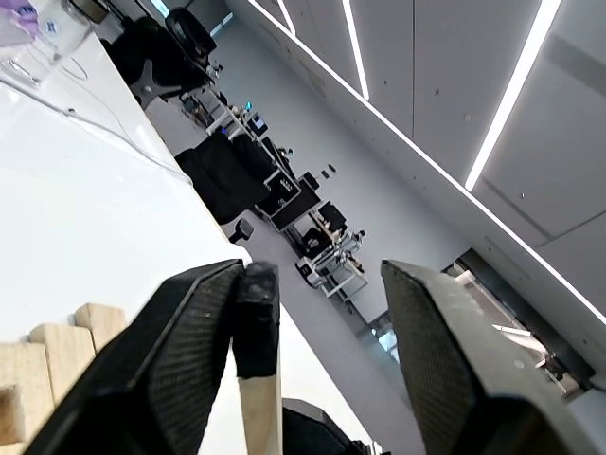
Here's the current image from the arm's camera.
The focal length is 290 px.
Query: Camera-wise, the spot at column 425, row 289 or the spot at column 47, row 329, which is closer?
Result: the spot at column 425, row 289
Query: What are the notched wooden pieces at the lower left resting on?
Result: They're on the white tabletop.
Query: Does the spot at column 44, row 265 or the spot located at column 257, row 309 sit farther from the camera?
Result: the spot at column 44, row 265
Query: What's the camera depth reading for the spot at column 265, row 348?
Result: 7.9 centimeters
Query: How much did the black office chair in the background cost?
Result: Can't tell its price from a photo.
Query: Work out how far the spot located at column 257, row 309 is from the spot at column 199, row 336.
Result: 1.7 centimeters
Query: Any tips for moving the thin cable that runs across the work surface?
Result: Lift it gently and move it clear of the work area so the gripper doesn't snag it.
